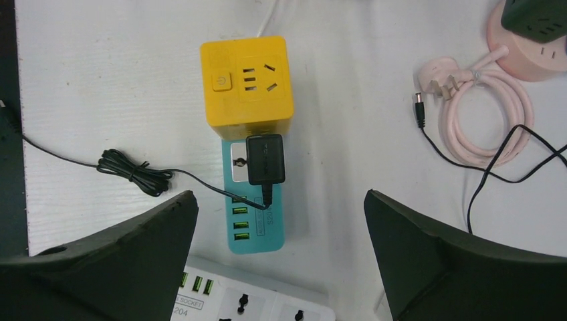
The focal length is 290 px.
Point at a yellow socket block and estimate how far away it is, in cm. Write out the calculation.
Pixel: (247, 80)
Edge pixels: (204, 93), (290, 84)
Span in pixels = √((290 - 204)² + (93 - 84)²) = 86 px
Physical span ≈ 5.5 cm
Distance = focal length · physical span / span in pixels = 290 · 5.5 / 86 = 18.5 cm
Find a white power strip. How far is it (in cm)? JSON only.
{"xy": [223, 294], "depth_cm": 23.4}
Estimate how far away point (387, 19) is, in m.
0.30
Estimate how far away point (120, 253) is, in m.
0.08
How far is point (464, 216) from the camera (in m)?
0.29
